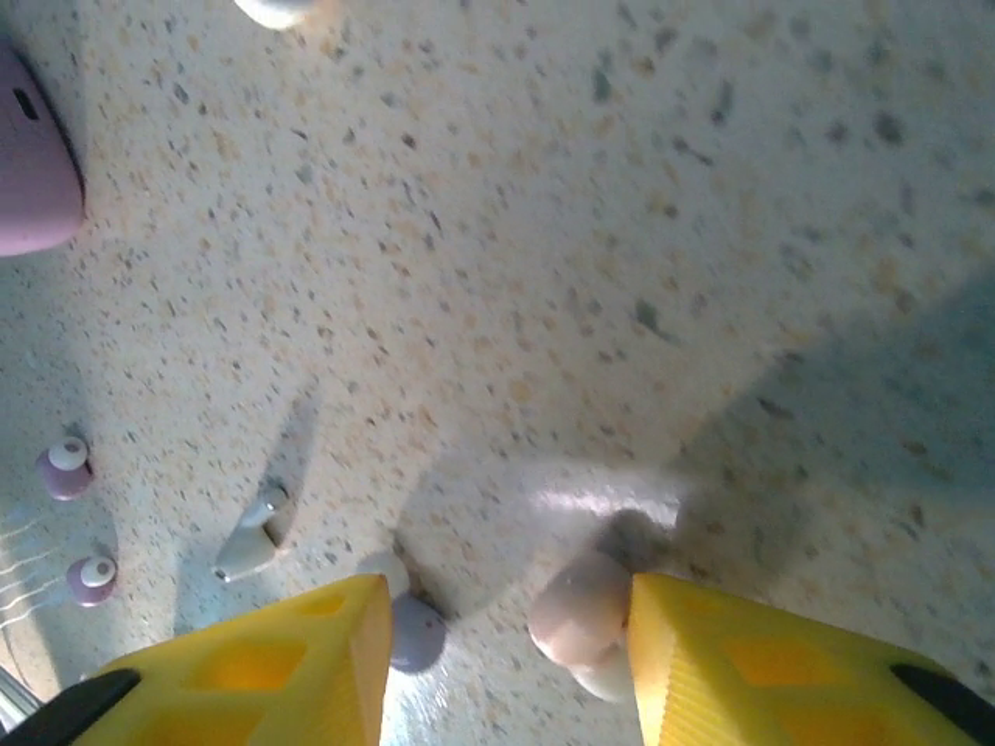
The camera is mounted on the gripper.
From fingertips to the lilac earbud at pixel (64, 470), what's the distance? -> 21.4 centimetres
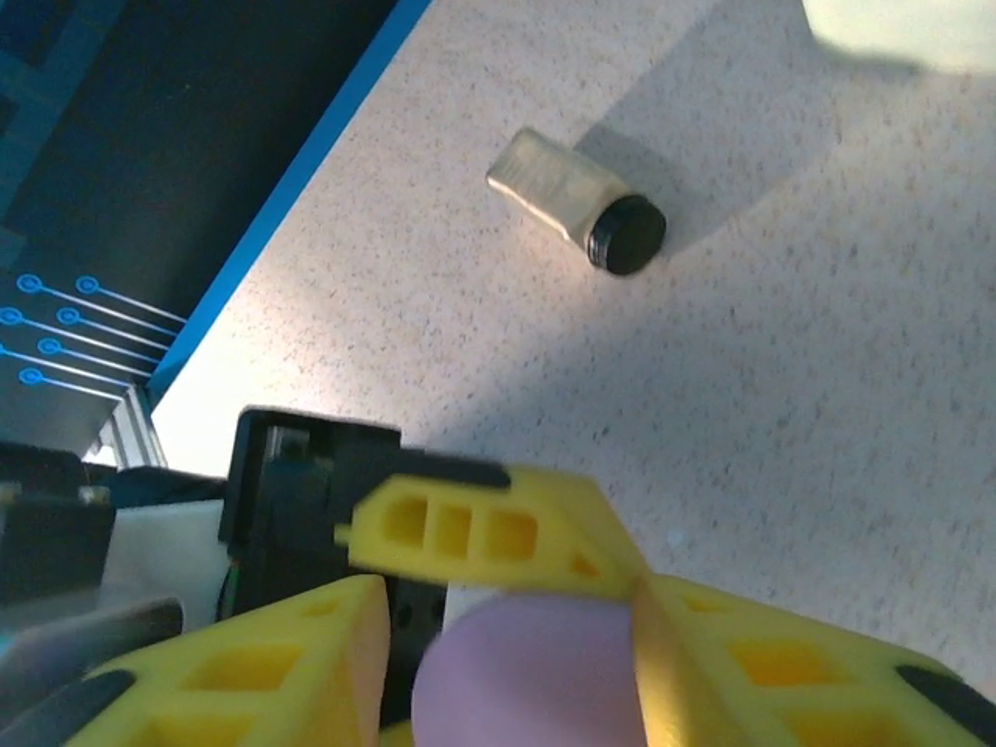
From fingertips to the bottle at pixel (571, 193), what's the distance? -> 26.4 centimetres
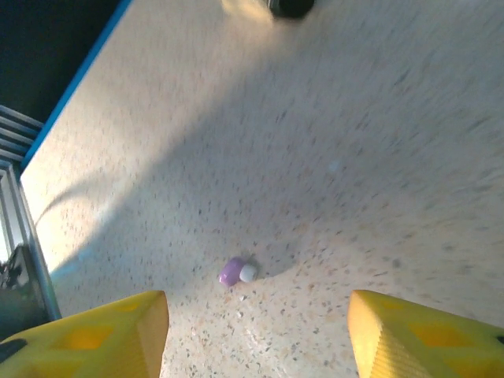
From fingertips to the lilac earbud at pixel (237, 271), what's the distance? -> 11.9 centimetres
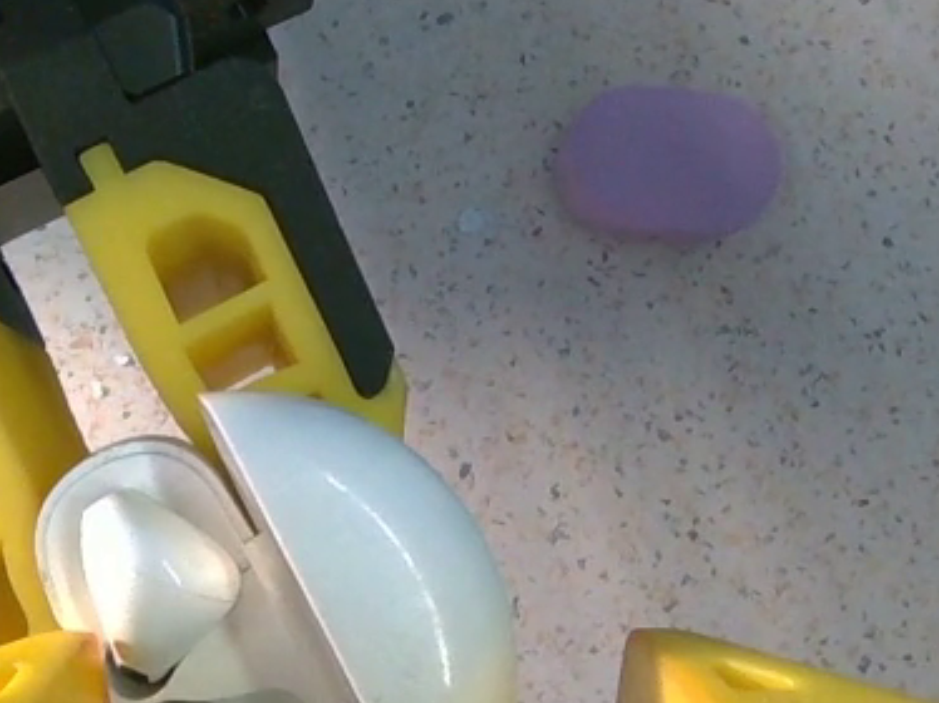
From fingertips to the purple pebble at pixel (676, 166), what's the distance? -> 21.1 centimetres
